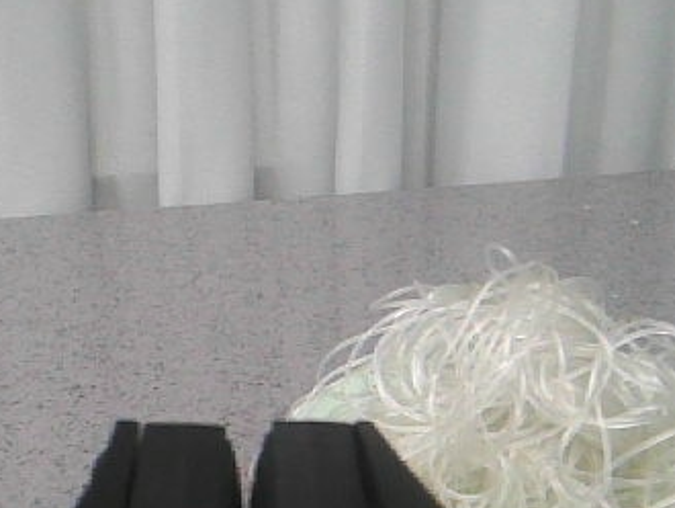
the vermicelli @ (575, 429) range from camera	34.1 cm
